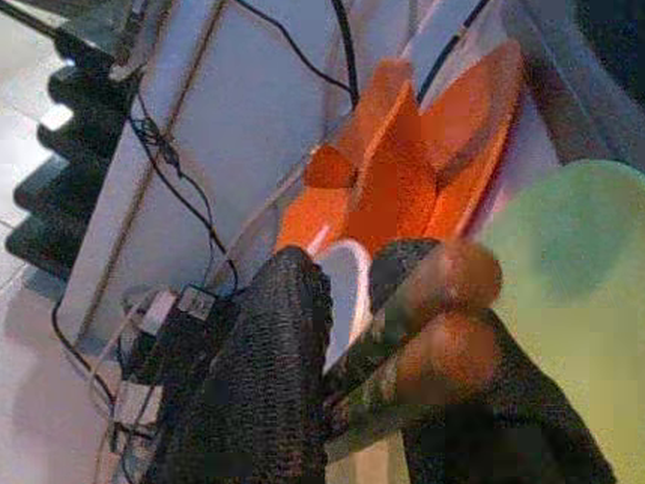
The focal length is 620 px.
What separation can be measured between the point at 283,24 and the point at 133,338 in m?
0.39

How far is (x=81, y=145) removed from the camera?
2.259 ft

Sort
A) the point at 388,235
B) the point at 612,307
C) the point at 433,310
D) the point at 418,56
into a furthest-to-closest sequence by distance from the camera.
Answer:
the point at 418,56 → the point at 388,235 → the point at 612,307 → the point at 433,310

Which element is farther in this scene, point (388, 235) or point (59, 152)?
point (59, 152)

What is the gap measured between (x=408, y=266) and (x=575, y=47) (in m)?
0.26

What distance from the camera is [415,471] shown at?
75mm

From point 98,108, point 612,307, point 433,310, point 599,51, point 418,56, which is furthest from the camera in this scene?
point 98,108

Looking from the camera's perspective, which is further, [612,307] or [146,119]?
[146,119]

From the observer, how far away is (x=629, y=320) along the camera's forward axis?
142 millimetres

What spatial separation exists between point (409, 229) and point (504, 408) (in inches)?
11.03

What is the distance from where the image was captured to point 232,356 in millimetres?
73

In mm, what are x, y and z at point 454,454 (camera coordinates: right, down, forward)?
(15, 24, 69)

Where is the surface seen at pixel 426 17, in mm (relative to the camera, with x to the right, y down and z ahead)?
(85, -186, 504)

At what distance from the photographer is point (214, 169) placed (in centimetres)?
60.5

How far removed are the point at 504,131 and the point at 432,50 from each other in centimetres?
22.4

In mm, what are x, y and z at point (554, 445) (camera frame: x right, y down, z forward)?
(24, 21, 64)

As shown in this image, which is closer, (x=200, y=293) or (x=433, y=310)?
(x=433, y=310)

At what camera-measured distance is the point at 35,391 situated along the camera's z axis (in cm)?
73.0

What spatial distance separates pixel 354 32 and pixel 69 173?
410mm

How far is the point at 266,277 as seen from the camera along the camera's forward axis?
0.280 ft

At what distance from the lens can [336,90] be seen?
1.730ft

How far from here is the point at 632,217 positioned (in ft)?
0.49

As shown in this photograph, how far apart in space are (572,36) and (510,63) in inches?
1.47
